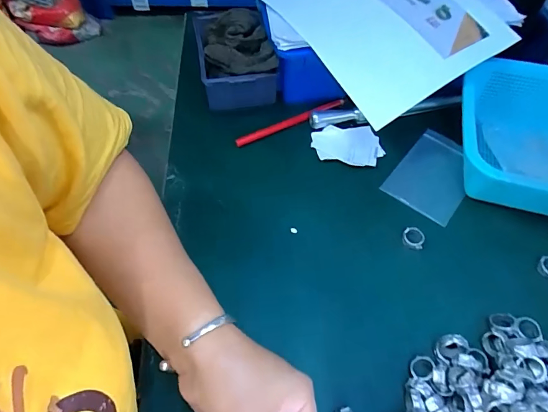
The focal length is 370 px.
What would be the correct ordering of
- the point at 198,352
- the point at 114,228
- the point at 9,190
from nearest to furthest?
the point at 9,190, the point at 198,352, the point at 114,228

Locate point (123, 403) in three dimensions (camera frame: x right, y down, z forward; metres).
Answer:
(-0.082, 0.107, 0.204)

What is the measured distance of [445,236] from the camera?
1.288ft

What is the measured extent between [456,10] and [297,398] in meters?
0.443

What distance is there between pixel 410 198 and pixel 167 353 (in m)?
0.296

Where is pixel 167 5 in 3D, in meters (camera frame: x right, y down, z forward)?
(-0.633, -1.190, 2.226)

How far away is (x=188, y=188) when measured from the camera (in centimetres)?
43.0

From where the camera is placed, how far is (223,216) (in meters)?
0.409

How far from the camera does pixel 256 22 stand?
1.590 feet

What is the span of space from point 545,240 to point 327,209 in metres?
0.233

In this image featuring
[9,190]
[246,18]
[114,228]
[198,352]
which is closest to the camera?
[9,190]

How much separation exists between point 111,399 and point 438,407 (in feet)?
0.779

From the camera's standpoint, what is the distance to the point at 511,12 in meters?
0.448

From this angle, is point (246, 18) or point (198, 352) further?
point (246, 18)

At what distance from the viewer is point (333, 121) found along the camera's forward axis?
0.471 metres

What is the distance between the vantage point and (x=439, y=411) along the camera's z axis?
28.6 centimetres

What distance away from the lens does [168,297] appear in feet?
0.835

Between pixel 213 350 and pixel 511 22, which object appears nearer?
pixel 213 350

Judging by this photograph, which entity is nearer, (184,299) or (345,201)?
(184,299)

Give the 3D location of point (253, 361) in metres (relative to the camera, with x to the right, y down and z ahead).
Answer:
(-0.013, 0.098, 0.237)

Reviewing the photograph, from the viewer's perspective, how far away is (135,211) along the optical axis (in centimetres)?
28.1

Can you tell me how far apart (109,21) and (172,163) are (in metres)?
2.478

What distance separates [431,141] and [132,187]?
35.6cm
